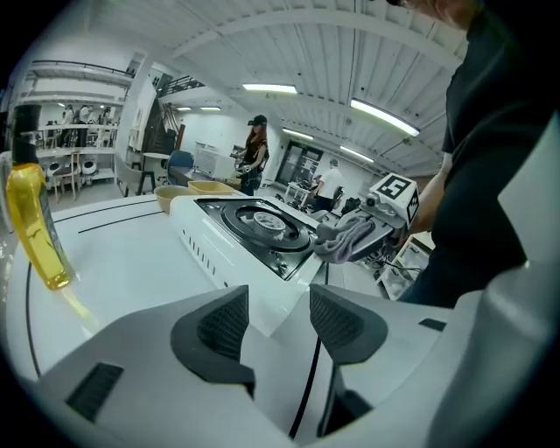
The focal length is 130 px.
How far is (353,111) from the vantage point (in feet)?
7.401

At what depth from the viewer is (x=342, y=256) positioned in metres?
0.194

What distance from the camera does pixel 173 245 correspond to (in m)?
0.214

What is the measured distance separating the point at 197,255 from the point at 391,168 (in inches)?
243.09

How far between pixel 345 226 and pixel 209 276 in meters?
0.229

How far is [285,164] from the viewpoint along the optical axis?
5.452 meters

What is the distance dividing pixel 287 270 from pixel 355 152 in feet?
17.527

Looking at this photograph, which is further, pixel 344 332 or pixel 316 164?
pixel 316 164

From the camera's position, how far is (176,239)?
0.230 meters

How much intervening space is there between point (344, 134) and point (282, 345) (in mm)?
5361

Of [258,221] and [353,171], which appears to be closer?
[258,221]

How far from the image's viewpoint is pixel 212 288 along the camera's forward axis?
17.9 centimetres

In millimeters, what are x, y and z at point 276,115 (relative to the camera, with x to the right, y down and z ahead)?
(-107, -4040, 4196)

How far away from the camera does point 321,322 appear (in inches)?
3.06

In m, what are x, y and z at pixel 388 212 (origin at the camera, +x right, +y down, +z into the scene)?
(0.194, -0.019, 0.198)

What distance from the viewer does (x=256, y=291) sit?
132 mm

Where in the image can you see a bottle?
[35,228]

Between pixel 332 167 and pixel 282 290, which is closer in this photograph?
pixel 282 290
